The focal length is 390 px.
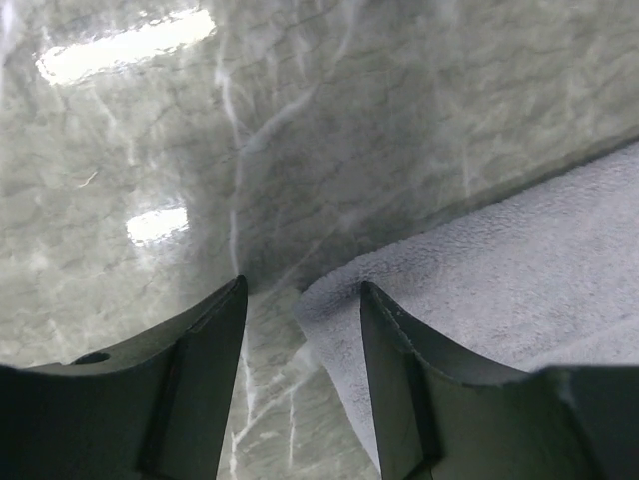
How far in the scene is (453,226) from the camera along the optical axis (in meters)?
0.150

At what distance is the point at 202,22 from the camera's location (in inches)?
4.31

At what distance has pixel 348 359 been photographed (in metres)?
0.172

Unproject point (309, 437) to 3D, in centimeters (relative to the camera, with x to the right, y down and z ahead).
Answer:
(-0.5, 10.1, 20.1)

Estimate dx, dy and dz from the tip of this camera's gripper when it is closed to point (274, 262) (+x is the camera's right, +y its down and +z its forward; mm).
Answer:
(-11, -10, 0)

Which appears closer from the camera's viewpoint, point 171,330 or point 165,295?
point 171,330

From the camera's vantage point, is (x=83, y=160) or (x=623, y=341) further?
(x=623, y=341)

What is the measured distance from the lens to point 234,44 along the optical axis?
0.371 feet

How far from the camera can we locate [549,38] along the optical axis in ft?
0.403

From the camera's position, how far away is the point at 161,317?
0.507ft

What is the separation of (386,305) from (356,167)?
0.049m

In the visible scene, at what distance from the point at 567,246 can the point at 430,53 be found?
0.097 m

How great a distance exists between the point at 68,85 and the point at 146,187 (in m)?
0.036

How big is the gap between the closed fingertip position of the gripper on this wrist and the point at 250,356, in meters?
0.045

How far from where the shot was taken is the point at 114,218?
0.133m

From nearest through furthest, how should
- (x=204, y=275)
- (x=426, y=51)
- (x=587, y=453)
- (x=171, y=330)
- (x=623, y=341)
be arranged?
(x=587, y=453)
(x=171, y=330)
(x=426, y=51)
(x=204, y=275)
(x=623, y=341)

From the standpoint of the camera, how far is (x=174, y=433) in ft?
0.258

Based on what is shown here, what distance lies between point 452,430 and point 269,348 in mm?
123

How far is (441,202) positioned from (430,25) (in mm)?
59

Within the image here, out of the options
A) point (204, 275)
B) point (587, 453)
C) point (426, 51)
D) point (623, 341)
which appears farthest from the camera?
point (623, 341)

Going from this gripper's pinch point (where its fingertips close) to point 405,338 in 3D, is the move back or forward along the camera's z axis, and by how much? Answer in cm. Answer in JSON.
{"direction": "back", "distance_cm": 5.9}

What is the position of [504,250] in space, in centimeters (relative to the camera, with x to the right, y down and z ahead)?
(7.4, 0.3, 15.5)

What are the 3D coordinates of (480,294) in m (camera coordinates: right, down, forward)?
(0.068, 0.022, 0.162)

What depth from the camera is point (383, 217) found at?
146 millimetres

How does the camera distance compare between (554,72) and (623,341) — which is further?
(623,341)

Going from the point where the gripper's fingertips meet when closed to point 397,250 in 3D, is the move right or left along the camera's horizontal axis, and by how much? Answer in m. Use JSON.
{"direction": "right", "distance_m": 0.037}

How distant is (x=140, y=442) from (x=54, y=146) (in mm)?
98
